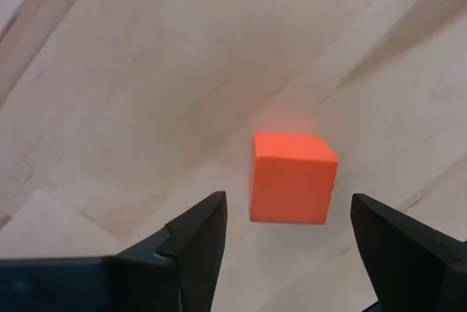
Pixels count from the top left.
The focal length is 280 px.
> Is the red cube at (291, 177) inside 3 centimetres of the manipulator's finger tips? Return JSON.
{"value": true}
